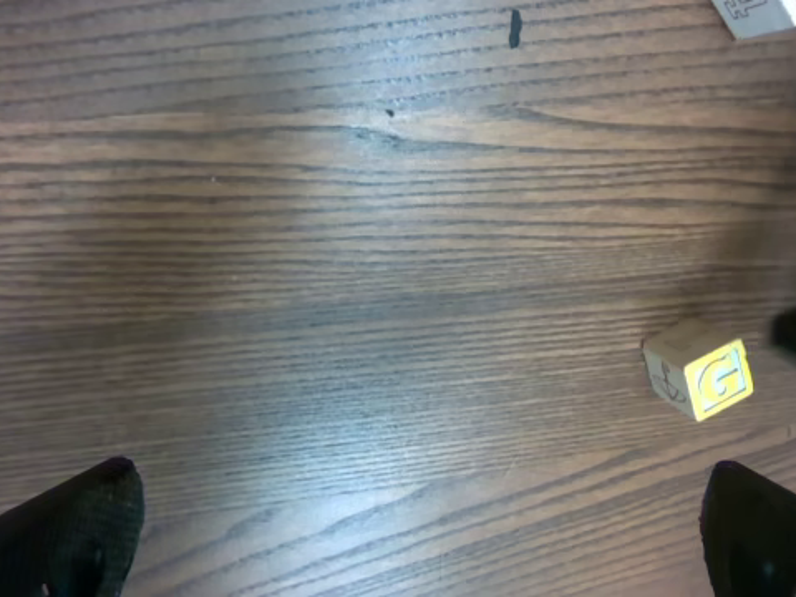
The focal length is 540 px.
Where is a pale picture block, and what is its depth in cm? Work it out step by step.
Pixel: (695, 355)
Edge pixels: (654, 389), (743, 345)
Size in the image = √((743 − 654)² + (389 − 345)²) = 99 px
Real size ≈ 4.4 cm
Depth = focal length × real size / size in the image = 540 × 4.4 / 99 = 24.0 cm
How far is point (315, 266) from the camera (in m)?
0.211
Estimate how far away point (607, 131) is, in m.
0.221
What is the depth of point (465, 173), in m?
0.213
